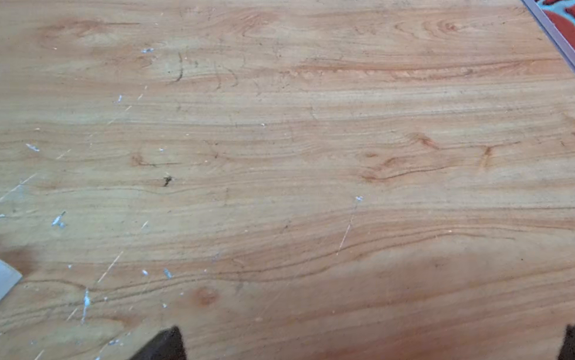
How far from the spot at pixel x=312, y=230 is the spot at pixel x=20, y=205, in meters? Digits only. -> 0.137
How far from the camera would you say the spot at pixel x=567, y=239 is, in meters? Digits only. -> 0.191
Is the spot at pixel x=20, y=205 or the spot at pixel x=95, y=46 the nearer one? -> spot at pixel x=20, y=205
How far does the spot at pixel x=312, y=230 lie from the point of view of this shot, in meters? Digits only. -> 0.203
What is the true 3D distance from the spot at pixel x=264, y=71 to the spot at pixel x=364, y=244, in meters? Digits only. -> 0.133
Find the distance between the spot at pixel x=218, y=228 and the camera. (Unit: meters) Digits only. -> 0.207
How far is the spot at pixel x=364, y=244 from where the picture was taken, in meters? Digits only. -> 0.198
